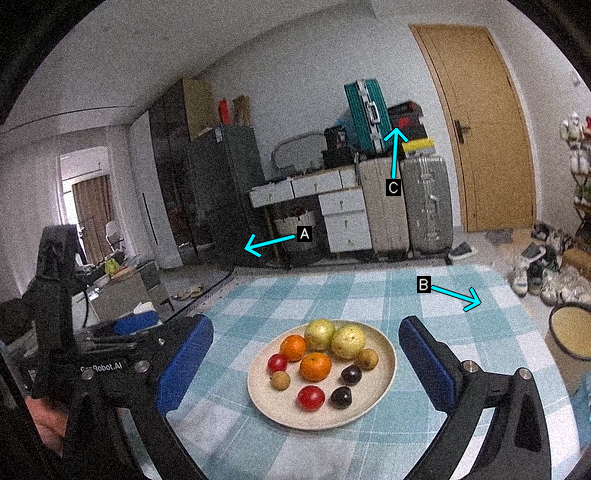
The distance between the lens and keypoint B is 0.36 m.
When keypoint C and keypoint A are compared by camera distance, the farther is keypoint A.
